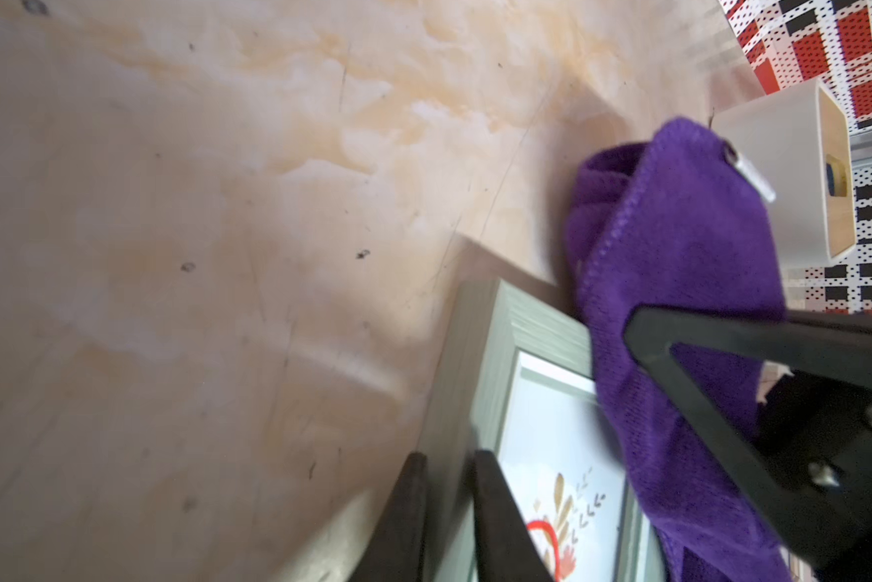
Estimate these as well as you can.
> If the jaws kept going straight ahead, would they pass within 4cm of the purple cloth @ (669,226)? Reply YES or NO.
NO
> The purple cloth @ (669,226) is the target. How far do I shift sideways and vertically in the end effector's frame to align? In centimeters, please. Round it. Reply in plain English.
Aligning the claw with the purple cloth @ (669,226) in the tool frame takes 8cm to the right and 5cm up.
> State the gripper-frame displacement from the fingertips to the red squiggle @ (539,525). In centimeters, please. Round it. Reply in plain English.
The three-part move needed to put the fingertips on the red squiggle @ (539,525) is 4cm to the right, 5cm down and 1cm forward.
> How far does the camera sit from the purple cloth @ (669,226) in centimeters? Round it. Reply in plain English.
Looking through the camera, the purple cloth @ (669,226) is about 12cm away.
